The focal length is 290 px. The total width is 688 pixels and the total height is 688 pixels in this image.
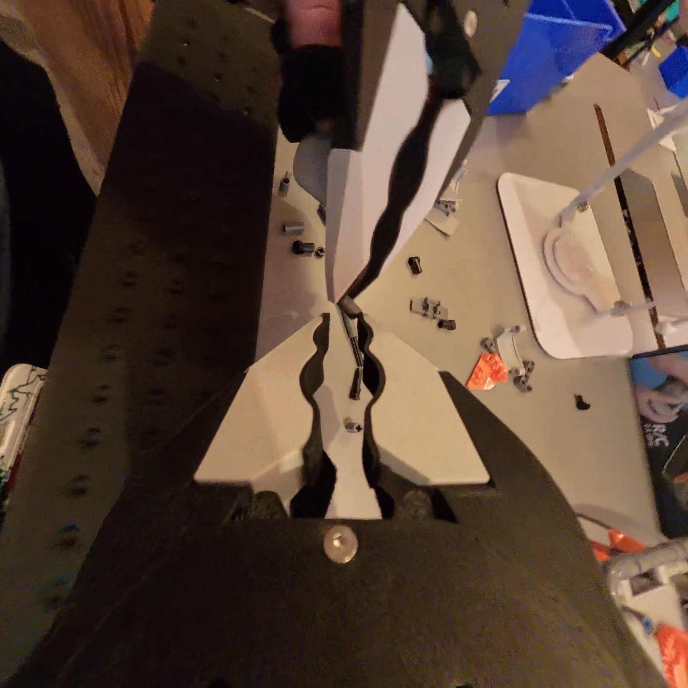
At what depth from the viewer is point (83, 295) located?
0.155m

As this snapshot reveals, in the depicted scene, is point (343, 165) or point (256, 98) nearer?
point (343, 165)

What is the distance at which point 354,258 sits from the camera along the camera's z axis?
128 millimetres

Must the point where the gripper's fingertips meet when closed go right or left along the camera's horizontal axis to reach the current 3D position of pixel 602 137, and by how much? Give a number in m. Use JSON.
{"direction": "right", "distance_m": 0.416}

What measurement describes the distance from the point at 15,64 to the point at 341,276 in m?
0.226

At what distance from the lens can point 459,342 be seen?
10.41 inches

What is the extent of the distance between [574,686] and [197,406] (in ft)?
0.551

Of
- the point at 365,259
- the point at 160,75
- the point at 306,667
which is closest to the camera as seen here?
the point at 306,667

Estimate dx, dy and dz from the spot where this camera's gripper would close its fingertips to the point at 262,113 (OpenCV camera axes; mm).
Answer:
(-64, -165, 73)

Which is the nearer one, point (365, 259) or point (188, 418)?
point (365, 259)

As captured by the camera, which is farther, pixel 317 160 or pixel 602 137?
pixel 602 137

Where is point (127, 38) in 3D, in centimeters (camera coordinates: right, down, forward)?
(-33.2, -46.8, 44.3)

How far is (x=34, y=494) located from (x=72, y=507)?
0.65 inches

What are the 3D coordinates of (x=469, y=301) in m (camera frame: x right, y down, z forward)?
(0.122, -0.042, 0.280)

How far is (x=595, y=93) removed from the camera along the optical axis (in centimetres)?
49.5

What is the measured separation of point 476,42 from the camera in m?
0.110

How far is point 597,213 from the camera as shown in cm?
40.3

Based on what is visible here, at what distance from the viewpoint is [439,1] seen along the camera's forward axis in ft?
0.315

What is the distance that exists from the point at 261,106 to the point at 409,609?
0.985ft

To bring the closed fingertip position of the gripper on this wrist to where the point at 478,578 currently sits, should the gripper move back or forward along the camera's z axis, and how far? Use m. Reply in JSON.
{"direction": "back", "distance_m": 0.107}

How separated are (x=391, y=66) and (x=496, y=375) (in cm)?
23.8

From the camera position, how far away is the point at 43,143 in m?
0.170

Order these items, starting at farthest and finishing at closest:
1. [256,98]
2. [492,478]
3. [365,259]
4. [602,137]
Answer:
1. [602,137]
2. [256,98]
3. [365,259]
4. [492,478]

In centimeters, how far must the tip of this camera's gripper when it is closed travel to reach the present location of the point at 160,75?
21.9

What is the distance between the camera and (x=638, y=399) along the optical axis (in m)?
0.330

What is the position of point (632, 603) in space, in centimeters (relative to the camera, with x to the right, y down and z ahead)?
(13.6, 12.2, 13.6)

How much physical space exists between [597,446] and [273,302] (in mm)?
347
